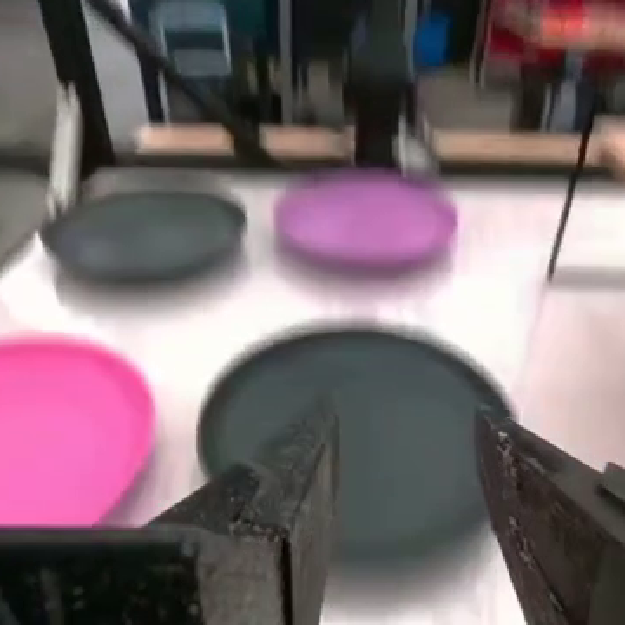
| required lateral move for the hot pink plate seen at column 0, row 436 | Left |
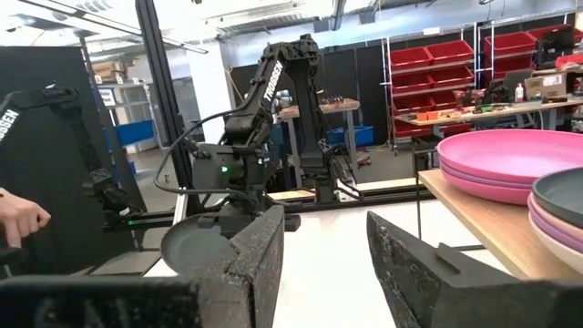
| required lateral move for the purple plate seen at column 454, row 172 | Right |
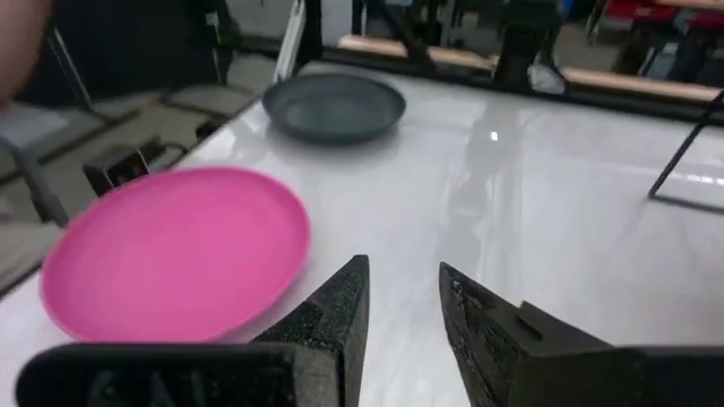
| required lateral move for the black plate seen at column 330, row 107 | Left |
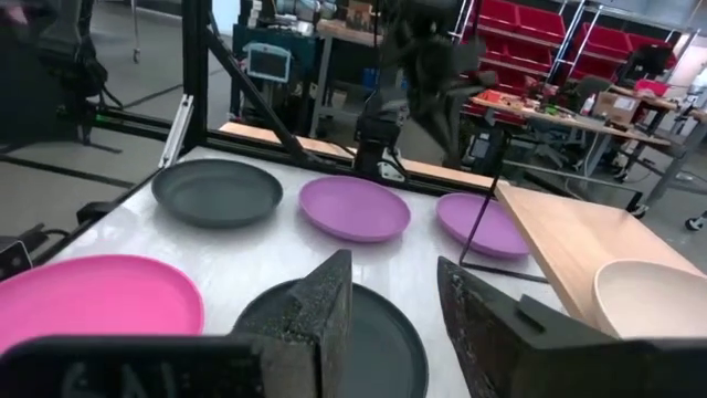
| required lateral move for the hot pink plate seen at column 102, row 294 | Left |
